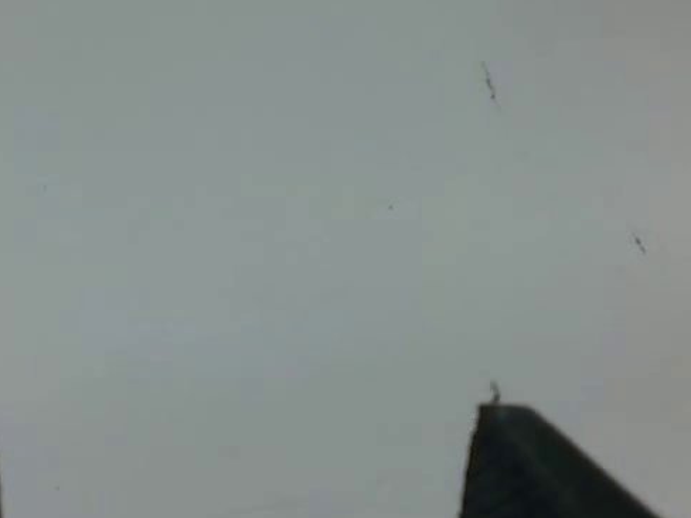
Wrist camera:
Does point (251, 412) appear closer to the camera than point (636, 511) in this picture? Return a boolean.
False
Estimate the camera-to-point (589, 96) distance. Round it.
~0.36 m
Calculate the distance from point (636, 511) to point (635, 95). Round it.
~0.27 m
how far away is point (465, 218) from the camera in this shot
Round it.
~0.33 m
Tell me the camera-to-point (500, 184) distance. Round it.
~0.34 m
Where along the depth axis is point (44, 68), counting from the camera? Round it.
~0.39 m
